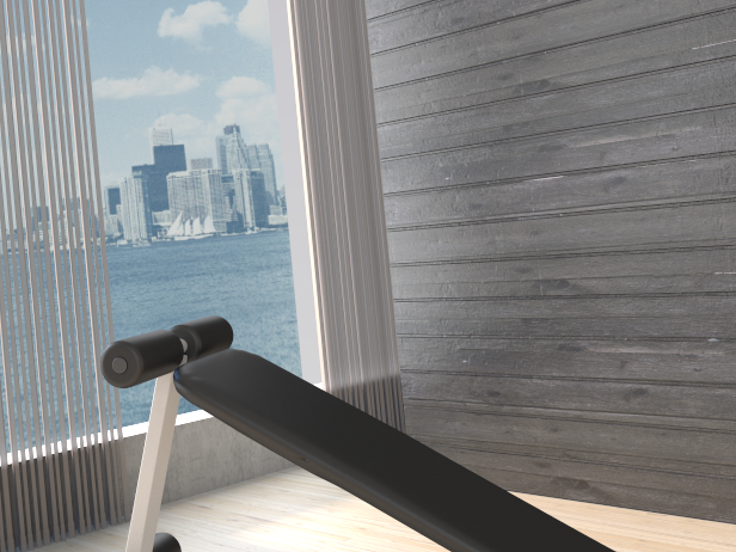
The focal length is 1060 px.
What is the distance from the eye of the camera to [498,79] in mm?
3393

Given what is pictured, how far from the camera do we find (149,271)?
32251 mm

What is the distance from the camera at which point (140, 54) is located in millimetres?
32007

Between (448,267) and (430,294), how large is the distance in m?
0.13

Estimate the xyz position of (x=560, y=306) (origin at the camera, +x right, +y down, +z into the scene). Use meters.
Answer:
(0.59, 0.09, 3.32)

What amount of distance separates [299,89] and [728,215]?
1.85m

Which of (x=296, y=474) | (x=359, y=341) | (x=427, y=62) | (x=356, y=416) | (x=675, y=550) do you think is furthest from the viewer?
(x=359, y=341)

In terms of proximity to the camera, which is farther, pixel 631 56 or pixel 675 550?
pixel 631 56

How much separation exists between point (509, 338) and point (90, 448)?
1409 mm

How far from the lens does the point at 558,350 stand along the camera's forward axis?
132 inches

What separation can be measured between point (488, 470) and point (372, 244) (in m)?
1.19

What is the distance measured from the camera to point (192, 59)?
32423 millimetres

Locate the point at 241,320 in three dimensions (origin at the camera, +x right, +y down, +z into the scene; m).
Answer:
(-3.94, 1.39, 33.02)

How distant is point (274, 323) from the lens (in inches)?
1310

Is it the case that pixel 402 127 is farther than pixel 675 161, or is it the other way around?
pixel 402 127

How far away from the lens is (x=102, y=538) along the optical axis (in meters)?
3.37

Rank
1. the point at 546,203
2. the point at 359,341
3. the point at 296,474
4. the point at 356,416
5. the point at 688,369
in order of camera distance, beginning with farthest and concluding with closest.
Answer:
1. the point at 359,341
2. the point at 296,474
3. the point at 546,203
4. the point at 688,369
5. the point at 356,416

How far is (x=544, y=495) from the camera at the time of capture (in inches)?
135

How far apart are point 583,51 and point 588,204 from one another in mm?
457

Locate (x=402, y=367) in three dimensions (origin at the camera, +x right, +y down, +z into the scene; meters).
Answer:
(0.12, 0.32, 3.82)

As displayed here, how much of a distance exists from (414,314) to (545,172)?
0.75 metres

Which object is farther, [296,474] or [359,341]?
[359,341]

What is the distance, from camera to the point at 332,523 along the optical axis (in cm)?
332
